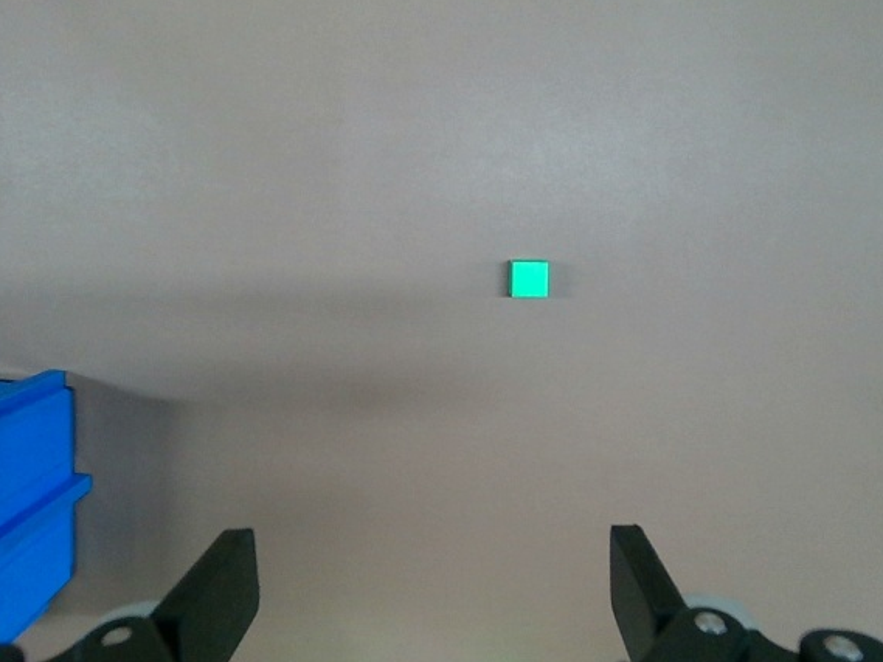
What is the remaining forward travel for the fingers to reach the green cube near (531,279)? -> Roughly 44.1 centimetres ahead of the tips.
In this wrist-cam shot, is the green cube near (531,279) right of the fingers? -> Yep
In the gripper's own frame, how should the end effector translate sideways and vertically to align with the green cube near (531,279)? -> It's 7.2 centimetres right and 4.6 centimetres up.
